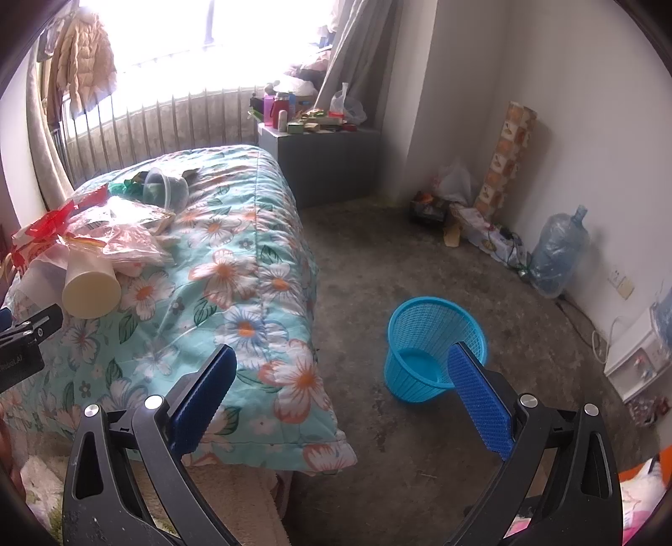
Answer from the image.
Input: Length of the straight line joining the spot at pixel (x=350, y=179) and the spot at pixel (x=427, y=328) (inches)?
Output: 37.0 inches
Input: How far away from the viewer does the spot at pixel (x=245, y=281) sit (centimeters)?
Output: 24.5 centimeters
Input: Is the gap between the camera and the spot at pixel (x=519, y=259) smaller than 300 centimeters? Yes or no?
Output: yes
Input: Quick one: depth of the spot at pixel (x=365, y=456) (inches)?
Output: 21.1 inches
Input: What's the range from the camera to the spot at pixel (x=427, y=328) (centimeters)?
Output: 71.2 centimeters
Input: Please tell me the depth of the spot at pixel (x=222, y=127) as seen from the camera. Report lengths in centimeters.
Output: 189.9 centimeters
